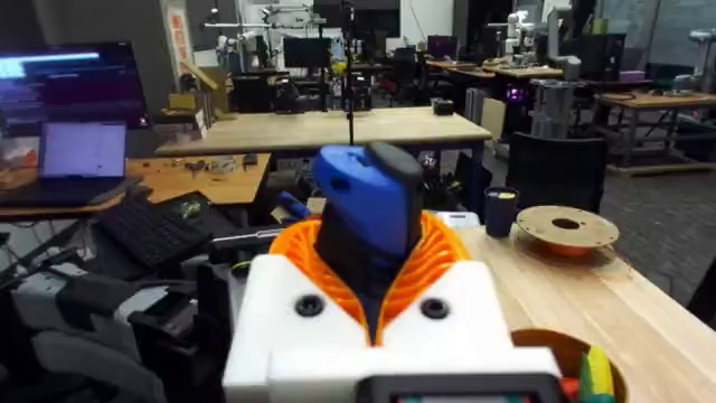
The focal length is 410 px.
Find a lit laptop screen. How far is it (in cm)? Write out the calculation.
Position in the image: (84, 151)
Opposite edges: (40, 150), (124, 150)
Span in pixels = 124 - 40 = 84 px
True span ≈ 37.9 cm
Depth = focal length · true span / span in pixels = 410 · 37.9 / 84 = 185.0 cm
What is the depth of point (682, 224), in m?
3.02
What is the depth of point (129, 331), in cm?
38.8
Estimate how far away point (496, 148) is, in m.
4.56
